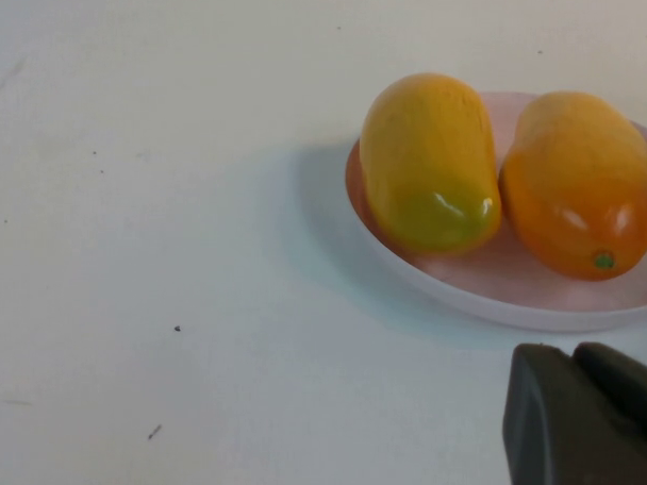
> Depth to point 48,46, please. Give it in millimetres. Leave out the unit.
504
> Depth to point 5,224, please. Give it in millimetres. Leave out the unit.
343
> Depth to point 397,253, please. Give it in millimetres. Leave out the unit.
305
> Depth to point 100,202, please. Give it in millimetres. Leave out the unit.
356
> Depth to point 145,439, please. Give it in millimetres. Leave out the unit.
244
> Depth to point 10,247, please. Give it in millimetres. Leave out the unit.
329
